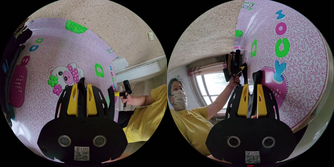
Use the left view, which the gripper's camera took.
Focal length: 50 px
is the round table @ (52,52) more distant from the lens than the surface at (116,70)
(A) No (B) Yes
A
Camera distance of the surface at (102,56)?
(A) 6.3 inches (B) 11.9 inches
B
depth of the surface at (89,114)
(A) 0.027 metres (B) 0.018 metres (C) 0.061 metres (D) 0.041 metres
C
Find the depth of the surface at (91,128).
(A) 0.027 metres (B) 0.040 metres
B
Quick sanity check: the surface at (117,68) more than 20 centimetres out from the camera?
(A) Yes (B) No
A
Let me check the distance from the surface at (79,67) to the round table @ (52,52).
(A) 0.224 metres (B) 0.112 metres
B
